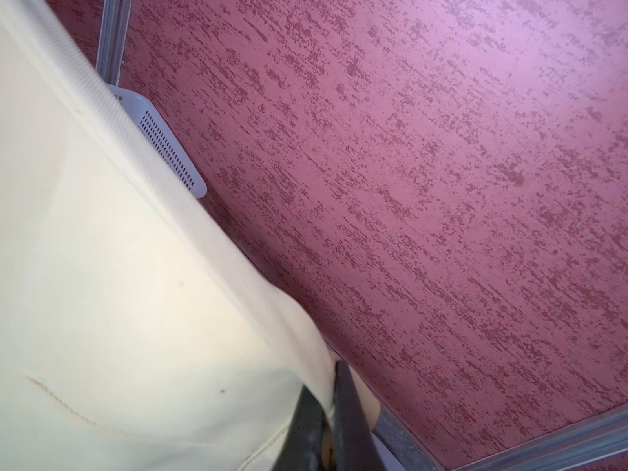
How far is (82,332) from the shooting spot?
99 mm

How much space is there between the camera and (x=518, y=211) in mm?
376

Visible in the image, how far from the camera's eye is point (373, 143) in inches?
17.32

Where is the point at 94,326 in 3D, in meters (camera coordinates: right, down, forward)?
(-0.077, 0.030, 0.095)

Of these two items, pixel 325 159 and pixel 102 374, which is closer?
pixel 102 374

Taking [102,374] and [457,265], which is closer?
[102,374]

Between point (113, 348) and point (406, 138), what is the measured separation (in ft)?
1.40

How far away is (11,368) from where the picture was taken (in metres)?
0.12

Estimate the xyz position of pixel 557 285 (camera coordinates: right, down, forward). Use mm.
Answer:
(363, 69, 381)

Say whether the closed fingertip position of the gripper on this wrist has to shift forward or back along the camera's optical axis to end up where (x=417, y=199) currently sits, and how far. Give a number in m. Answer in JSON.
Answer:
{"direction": "forward", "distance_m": 0.339}

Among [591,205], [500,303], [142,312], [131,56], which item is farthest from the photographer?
[131,56]

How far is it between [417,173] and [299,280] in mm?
332

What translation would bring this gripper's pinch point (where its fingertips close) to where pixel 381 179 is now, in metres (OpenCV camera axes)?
(0.113, -0.139, 0.357)

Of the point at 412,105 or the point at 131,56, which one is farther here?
the point at 131,56

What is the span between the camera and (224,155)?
0.60m

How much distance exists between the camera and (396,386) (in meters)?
0.56

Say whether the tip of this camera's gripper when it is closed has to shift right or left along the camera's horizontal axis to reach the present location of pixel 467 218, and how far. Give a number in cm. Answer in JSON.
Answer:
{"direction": "right", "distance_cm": 23.9}

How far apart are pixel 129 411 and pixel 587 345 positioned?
22.42 inches

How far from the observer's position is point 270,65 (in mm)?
489

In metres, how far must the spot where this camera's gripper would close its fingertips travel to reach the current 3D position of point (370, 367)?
0.55

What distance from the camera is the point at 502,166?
368 mm

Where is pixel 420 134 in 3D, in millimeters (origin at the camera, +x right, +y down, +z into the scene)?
(167, -147, 404)

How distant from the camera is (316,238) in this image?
1.806 ft

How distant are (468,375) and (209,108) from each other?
0.73 meters

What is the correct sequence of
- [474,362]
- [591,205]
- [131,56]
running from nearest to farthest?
[591,205] → [474,362] → [131,56]

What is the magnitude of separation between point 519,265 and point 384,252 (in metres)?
0.21

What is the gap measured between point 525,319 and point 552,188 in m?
0.20
